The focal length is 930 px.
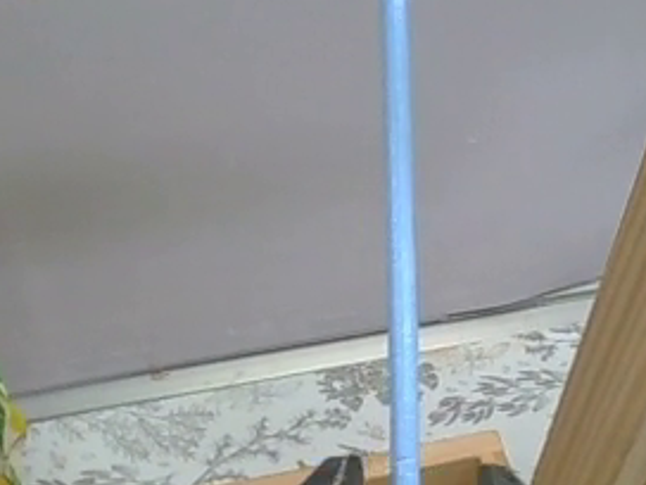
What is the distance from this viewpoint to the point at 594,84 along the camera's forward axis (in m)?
0.591

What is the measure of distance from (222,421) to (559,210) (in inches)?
10.92

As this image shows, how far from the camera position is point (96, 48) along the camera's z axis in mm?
500

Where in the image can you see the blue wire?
(402,269)

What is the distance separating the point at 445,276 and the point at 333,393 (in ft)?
0.396

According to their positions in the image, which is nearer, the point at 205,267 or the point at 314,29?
the point at 314,29

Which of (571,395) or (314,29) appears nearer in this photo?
(571,395)

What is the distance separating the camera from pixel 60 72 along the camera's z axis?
1.650 ft

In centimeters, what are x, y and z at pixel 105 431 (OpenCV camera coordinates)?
(-14.0, 12.3, 61.0)

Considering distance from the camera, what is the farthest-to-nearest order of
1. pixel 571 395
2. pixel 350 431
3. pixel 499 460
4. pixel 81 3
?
pixel 350 431, pixel 499 460, pixel 81 3, pixel 571 395

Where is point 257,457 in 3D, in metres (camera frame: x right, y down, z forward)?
(-0.041, 0.138, 0.591)

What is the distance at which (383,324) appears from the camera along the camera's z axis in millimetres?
686

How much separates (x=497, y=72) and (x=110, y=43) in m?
0.222

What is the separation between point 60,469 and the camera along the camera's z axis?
587mm

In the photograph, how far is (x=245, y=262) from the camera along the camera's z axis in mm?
619

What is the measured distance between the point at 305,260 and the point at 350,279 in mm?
38

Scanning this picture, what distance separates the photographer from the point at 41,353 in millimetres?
626

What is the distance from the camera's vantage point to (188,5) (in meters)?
0.495
